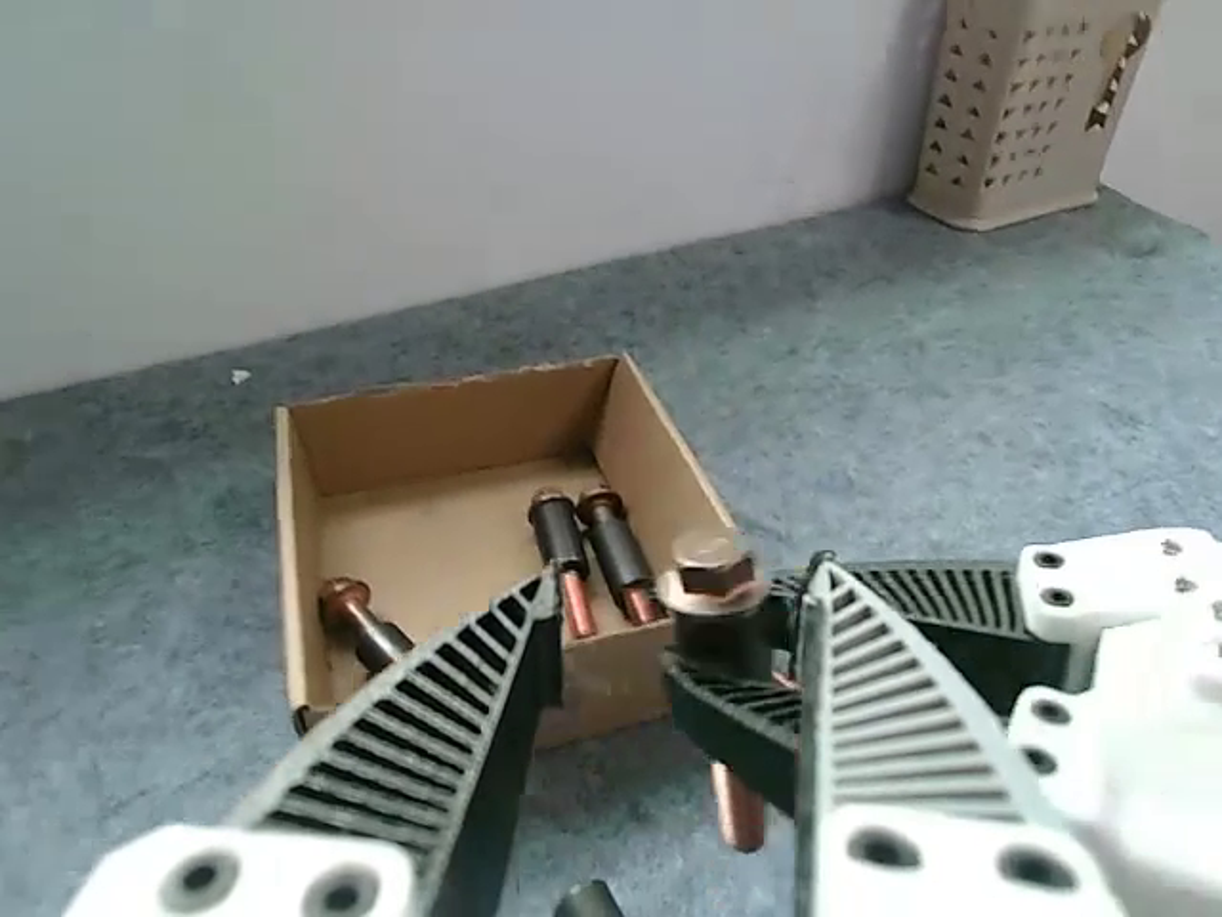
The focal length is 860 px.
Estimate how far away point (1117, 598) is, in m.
0.138
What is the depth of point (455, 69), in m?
0.459
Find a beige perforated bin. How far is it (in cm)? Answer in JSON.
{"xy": [1022, 106], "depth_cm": 58.0}
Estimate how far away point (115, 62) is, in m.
0.386
